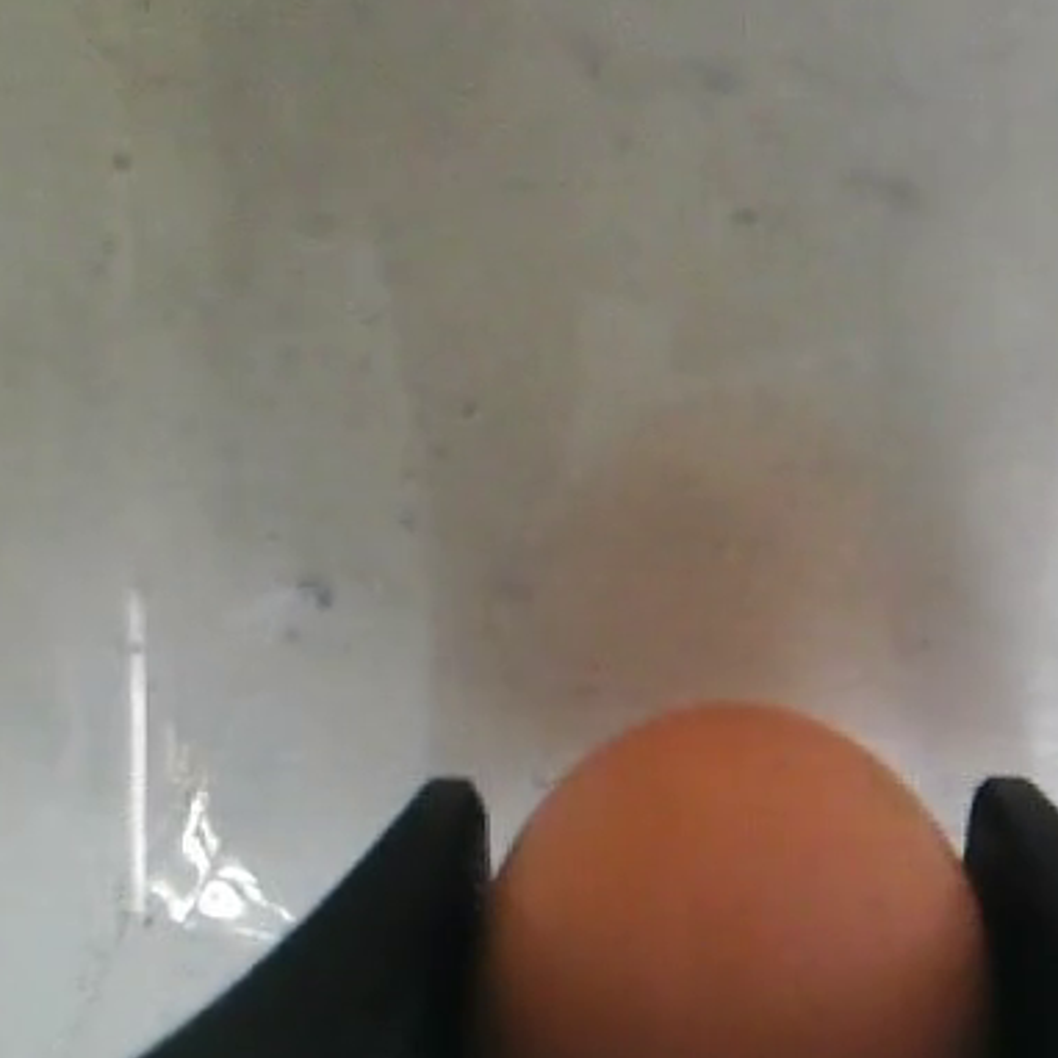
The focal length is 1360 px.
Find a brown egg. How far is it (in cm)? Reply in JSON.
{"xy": [729, 1015], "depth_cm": 8.9}
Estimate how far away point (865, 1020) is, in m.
0.091
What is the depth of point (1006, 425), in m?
0.105
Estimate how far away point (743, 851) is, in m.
0.093
